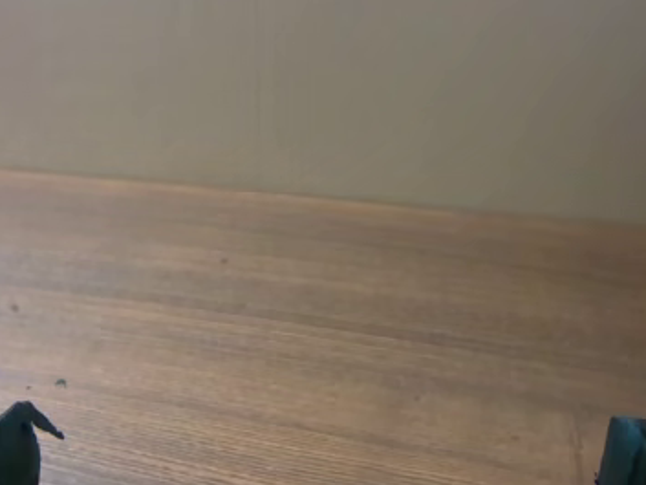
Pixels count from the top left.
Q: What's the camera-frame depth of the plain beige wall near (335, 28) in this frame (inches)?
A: 22.4 in.
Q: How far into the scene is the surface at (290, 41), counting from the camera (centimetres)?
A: 58.5 cm.
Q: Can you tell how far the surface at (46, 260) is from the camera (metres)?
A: 0.524 m.
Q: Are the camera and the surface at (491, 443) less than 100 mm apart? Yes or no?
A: No.
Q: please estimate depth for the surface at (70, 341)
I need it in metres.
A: 0.422 m.
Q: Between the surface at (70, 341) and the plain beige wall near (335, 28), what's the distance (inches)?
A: 14.5 in.
